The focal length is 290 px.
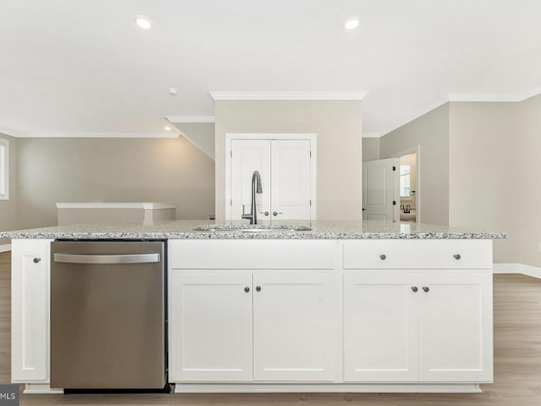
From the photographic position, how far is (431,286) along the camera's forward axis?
1.52m

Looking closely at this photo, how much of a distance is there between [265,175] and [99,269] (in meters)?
2.87

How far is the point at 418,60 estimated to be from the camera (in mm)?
3179

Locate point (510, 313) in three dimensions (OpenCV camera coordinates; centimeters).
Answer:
(225, 104, 284)

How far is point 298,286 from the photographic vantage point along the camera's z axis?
150cm

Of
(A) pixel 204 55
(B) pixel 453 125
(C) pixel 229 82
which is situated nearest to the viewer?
(A) pixel 204 55

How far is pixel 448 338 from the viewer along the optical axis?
152 centimetres

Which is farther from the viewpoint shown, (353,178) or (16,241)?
(353,178)

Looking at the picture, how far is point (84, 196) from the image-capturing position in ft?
21.5

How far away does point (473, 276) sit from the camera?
1.53 metres

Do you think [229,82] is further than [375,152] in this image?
No

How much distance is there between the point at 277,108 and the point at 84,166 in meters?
5.01

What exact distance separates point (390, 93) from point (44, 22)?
399 cm

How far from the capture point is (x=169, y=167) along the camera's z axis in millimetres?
6638

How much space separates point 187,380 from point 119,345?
1.29ft

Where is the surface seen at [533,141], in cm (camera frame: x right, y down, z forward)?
(362, -85, 417)

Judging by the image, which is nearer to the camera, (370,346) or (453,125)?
(370,346)

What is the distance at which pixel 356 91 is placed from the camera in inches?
157

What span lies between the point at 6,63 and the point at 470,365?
482 centimetres

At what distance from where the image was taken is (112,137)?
6.50 metres

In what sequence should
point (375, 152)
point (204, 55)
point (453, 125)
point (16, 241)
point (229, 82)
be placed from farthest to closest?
point (375, 152) > point (453, 125) > point (229, 82) > point (204, 55) > point (16, 241)

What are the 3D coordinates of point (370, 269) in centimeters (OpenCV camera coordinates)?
(51, 34, 151)

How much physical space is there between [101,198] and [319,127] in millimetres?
5270
